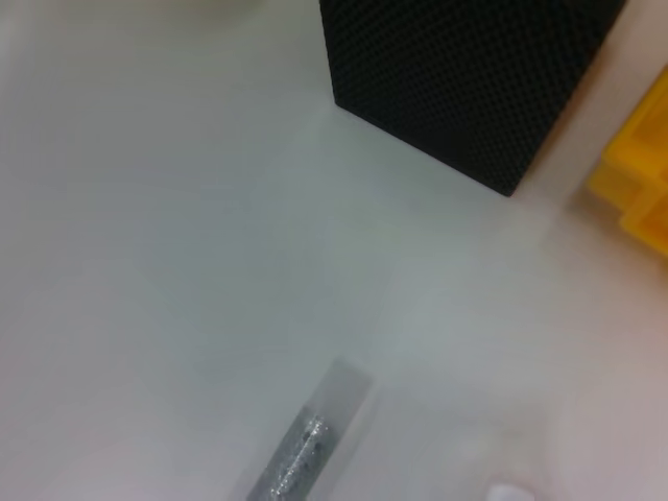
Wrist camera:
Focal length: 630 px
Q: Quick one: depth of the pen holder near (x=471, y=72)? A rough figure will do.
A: Close to 16 centimetres.
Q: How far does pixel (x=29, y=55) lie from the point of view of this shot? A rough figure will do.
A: 24 centimetres from the camera.
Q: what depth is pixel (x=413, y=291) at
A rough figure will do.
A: Around 21 centimetres.
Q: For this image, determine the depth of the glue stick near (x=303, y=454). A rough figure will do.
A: About 19 centimetres.
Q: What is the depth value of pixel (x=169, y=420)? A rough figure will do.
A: 20 centimetres.
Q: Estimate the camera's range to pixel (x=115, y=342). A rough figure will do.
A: Its depth is about 21 centimetres.
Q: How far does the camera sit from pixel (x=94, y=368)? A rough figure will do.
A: About 21 centimetres.
